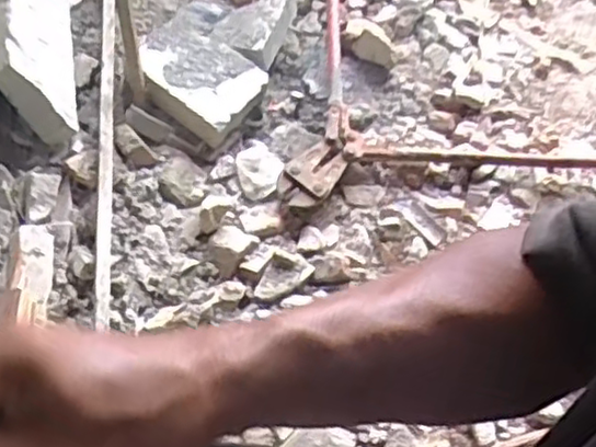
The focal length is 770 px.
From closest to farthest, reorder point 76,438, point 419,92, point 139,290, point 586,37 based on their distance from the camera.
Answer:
point 76,438 < point 139,290 < point 419,92 < point 586,37

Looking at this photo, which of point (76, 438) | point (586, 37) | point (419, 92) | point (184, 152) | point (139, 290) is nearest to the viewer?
point (76, 438)

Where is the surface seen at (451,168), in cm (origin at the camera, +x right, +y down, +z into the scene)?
(31.4, -11.4, 164.3)

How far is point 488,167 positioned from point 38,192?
0.928 m

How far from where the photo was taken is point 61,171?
149.4cm

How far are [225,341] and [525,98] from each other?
65.76 inches

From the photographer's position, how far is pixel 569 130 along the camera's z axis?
181.8 centimetres

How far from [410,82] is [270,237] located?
520mm

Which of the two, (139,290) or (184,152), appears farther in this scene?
(184,152)

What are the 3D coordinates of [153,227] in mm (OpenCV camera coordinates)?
(-284, 7, 1491)

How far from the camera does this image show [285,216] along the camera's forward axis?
1.549 m

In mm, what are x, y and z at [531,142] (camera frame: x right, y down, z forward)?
(507, -175, 1763)

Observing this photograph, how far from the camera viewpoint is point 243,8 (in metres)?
1.781

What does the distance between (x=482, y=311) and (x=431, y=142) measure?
1379 millimetres

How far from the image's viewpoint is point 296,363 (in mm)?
285

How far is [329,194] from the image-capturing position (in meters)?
1.562

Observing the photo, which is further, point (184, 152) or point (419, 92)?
point (419, 92)

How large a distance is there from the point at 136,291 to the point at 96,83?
1.599 ft

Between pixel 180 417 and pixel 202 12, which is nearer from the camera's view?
pixel 180 417

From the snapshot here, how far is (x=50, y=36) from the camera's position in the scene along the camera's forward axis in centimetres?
155.4

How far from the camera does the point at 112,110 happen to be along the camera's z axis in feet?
5.112

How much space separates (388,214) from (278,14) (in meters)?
0.513

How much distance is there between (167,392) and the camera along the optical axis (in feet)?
0.832
